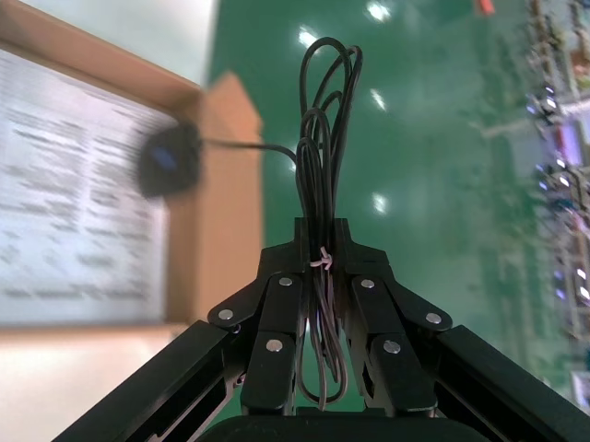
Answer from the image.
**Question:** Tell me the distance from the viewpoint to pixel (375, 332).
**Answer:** 9 centimeters.

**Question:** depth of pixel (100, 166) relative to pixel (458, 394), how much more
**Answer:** 25 centimeters.

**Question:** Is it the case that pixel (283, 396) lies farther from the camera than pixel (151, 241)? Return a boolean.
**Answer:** False

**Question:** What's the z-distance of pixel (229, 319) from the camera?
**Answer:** 10 centimeters.

